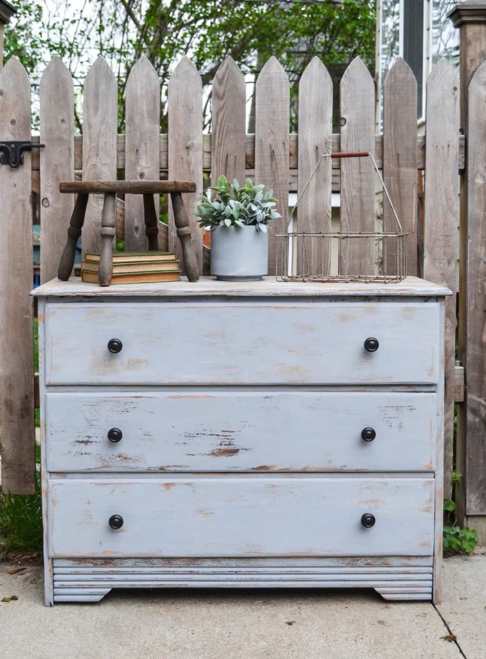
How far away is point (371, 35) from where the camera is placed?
42.3ft

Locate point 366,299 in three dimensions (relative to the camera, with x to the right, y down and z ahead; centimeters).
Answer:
(43, -10, 266)

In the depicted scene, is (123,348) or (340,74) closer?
(123,348)

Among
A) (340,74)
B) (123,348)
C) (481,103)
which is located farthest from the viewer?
(340,74)

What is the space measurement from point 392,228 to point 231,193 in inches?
31.0

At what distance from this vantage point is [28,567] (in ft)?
10.2

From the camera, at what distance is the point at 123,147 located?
10.8 feet

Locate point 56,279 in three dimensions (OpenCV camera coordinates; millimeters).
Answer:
(-726, -194, 2986)

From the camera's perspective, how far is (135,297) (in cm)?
264

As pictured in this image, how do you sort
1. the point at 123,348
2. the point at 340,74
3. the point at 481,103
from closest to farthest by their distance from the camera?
1. the point at 123,348
2. the point at 481,103
3. the point at 340,74

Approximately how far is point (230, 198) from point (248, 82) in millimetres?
9858

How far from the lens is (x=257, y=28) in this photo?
39.9 ft

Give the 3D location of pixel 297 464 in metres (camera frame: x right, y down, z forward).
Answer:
(0.19, 0.47, 2.70)

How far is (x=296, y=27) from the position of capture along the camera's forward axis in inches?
492

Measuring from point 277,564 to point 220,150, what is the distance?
1.70 meters

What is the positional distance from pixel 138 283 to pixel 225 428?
2.00 ft

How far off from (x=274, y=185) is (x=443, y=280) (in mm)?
839

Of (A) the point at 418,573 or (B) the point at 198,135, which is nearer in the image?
(A) the point at 418,573

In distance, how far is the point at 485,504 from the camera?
334 centimetres

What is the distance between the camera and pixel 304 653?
2.45m

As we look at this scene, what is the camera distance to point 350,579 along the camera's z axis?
9.07ft

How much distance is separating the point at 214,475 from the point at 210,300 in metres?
0.62
